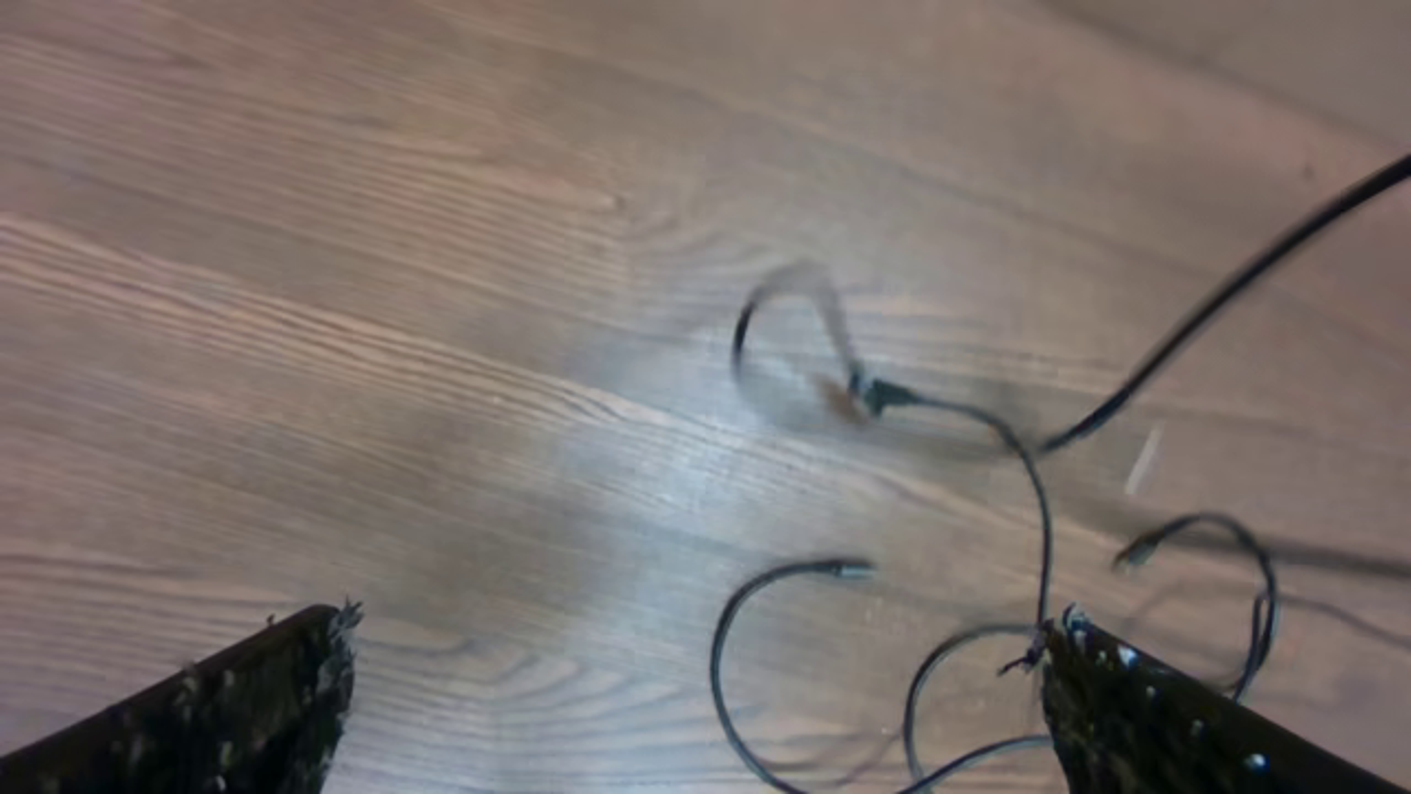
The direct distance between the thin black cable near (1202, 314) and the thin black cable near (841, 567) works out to 13 inches.
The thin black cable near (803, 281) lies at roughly 19 inches from the camera.
